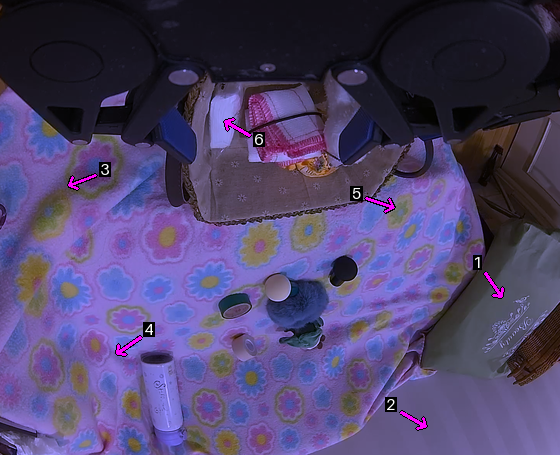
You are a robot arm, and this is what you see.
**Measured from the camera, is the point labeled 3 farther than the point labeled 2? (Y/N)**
N

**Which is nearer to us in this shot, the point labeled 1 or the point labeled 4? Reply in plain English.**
The point labeled 4 is in front.

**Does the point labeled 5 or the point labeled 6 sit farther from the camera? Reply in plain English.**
The point labeled 5.

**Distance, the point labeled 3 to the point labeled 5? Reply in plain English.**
About 41.7 centimeters apart.

